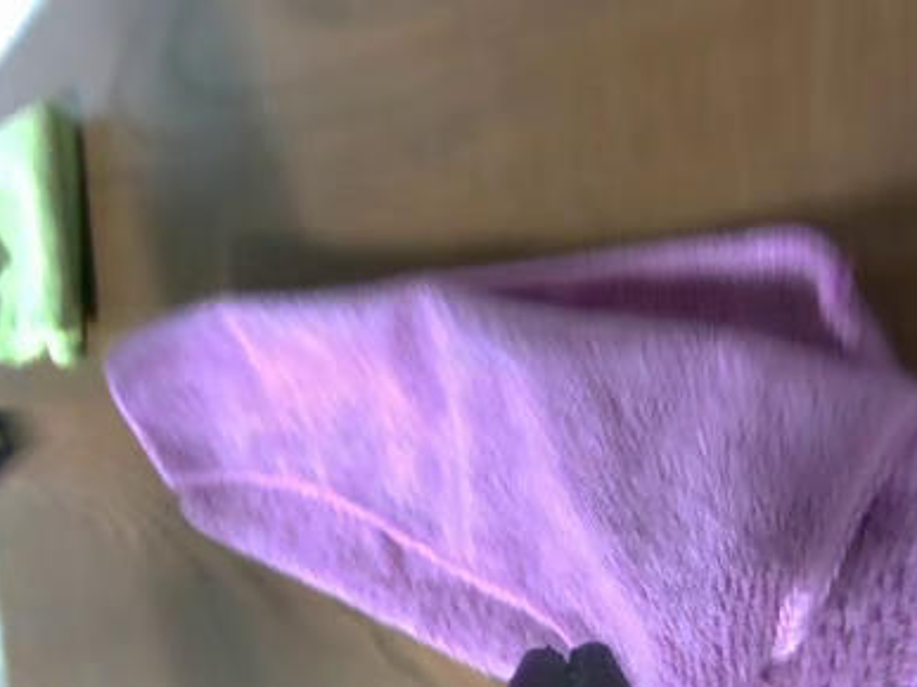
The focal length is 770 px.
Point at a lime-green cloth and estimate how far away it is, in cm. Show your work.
Location: (20, 309)
Edge pixels: (17, 114), (17, 363)
Size in pixels = 363 - 114 = 249 px
Physical size ≈ 16.3 cm
Distance = focal length · physical size / size in pixels = 770 · 16.3 / 249 = 50.4 cm
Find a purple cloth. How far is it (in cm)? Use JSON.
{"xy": [614, 448], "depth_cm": 15.6}
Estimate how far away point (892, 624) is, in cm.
12.2
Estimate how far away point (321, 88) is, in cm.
26.4
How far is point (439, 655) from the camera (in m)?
0.244
